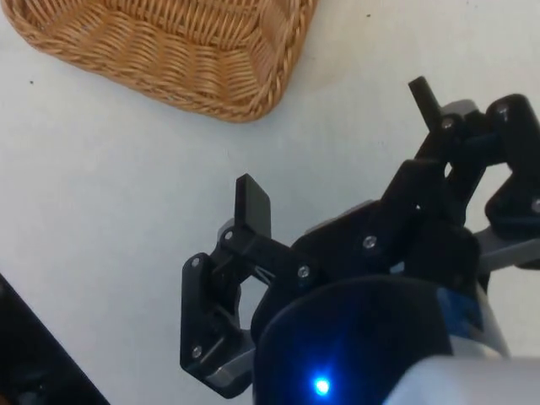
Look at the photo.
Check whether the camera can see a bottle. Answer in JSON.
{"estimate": false}
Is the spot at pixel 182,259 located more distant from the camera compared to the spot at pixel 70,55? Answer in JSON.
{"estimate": true}
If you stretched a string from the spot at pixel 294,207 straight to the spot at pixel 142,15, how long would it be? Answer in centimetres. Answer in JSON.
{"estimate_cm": 19.8}
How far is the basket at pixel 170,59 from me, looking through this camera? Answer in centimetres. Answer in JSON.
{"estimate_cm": 36.8}
